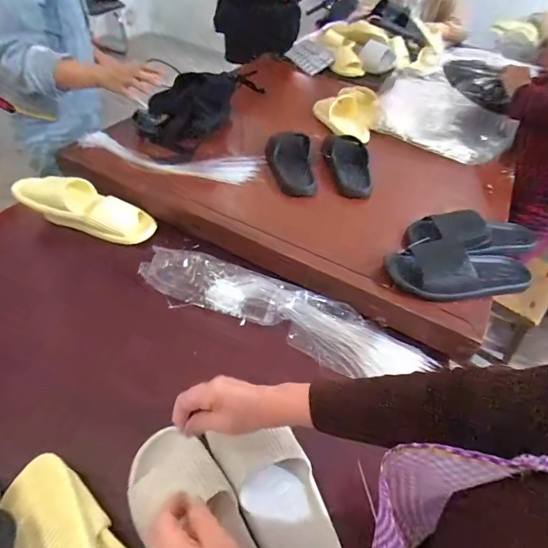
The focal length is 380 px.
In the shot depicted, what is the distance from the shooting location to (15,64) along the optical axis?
84.3cm

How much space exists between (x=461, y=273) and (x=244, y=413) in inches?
20.24

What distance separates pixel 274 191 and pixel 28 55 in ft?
2.075

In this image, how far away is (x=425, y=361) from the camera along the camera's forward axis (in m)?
0.658

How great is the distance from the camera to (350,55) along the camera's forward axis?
56.14 inches

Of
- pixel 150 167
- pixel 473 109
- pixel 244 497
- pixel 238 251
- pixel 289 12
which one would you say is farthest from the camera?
pixel 289 12

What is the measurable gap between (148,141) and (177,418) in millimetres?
726

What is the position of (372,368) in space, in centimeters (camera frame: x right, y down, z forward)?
(16.8, 16.0, 64.2)

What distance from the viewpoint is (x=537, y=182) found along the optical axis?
1.064m

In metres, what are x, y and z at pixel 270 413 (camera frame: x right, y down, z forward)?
(-0.004, 0.157, 0.426)

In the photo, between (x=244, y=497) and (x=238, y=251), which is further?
(x=238, y=251)

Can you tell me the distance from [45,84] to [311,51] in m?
0.946

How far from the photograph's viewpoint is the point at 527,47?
165.8cm

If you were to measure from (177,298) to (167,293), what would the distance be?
2.2 cm

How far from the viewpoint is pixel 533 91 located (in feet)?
3.480

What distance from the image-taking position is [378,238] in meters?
0.893

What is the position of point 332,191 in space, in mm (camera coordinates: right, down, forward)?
(140, -199, 903)

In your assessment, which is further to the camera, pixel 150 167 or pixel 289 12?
pixel 289 12

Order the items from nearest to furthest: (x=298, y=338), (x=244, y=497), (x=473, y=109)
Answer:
(x=244, y=497) → (x=298, y=338) → (x=473, y=109)

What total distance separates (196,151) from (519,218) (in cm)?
97.1

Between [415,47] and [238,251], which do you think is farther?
[415,47]

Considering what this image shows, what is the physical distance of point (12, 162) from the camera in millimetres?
2070

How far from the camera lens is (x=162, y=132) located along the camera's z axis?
92.8cm
